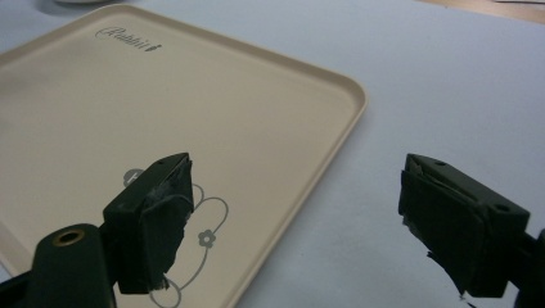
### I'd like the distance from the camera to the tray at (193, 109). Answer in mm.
255 millimetres.

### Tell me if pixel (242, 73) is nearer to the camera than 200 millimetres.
No.

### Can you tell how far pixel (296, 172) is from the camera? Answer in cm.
20.9 centimetres.

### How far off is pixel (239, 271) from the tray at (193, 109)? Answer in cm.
15.1 centimetres.

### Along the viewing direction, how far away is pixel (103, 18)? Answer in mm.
373 millimetres.

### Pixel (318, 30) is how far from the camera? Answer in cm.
33.7 centimetres.

